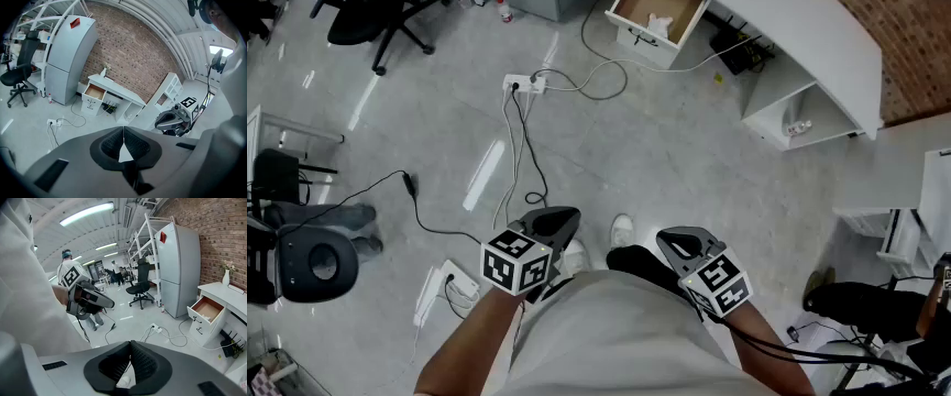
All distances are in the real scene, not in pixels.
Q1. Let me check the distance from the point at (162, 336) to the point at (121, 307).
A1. 140cm

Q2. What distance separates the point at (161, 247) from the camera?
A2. 105cm

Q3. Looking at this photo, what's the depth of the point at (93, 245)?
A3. 395cm

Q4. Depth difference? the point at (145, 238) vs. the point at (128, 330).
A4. 64cm

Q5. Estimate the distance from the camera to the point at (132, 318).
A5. 158cm

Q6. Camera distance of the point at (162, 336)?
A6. 98cm

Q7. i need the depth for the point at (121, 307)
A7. 216cm

